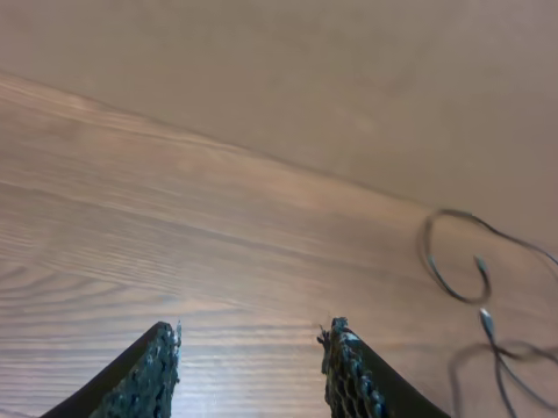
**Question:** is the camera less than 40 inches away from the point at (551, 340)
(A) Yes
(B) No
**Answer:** (A) Yes

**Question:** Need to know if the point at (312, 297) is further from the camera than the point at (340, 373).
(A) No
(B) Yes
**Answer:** (B) Yes

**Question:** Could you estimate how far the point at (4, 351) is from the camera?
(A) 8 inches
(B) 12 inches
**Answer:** (B) 12 inches

